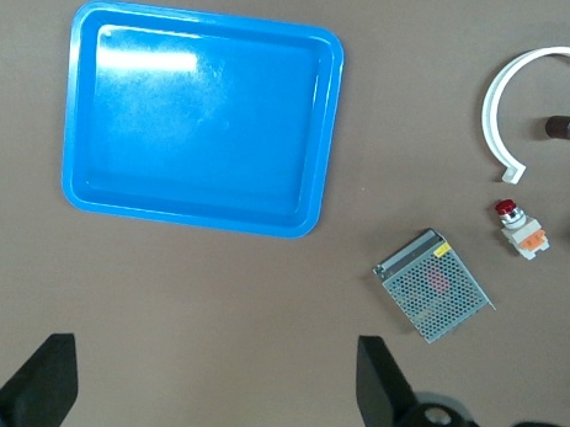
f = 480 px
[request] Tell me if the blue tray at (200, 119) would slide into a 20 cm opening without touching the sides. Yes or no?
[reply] No.
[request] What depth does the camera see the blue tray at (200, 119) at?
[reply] 62.2 cm.
